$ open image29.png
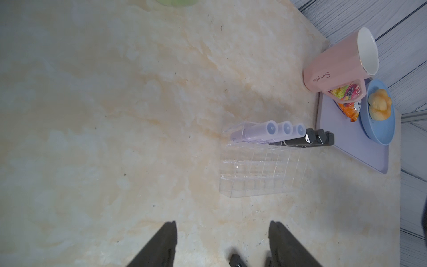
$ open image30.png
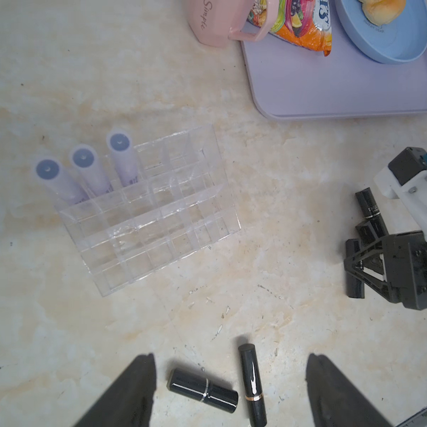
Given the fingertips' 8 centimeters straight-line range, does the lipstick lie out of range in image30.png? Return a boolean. true
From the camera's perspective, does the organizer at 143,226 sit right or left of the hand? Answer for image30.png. left
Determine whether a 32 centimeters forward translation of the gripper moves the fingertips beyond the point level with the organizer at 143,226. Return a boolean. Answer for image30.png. true
